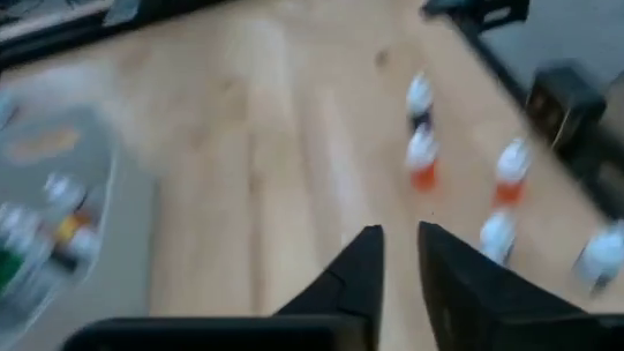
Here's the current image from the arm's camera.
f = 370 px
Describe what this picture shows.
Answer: A blurry view past dark gripper fingers shows a wooden table with several small white-topped bottle-like objects on the right and a grey bin holding assorted items on the left.
How much does the wrist need to advance for the fingertips to be even with the loose bottles at (421, 158) in m? Roughly is fine.
Answer: 0.14
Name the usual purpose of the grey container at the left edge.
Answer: Holding or storing items
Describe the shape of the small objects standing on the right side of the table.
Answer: They look roughly cylindrical and upright, like little bottles.
